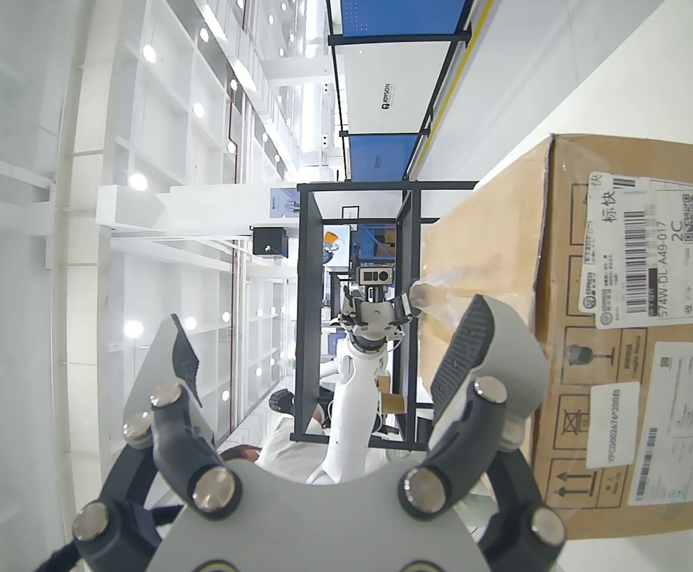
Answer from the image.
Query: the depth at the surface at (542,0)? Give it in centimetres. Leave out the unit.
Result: 128.1
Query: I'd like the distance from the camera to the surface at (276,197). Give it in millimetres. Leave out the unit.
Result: 3676
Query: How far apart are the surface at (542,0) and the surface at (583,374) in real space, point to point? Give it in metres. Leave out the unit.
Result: 2.060
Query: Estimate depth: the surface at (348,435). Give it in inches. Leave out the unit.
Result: 21.6
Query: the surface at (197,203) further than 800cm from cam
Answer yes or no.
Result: No.
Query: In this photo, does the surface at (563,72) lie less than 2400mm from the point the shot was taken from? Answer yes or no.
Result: Yes.
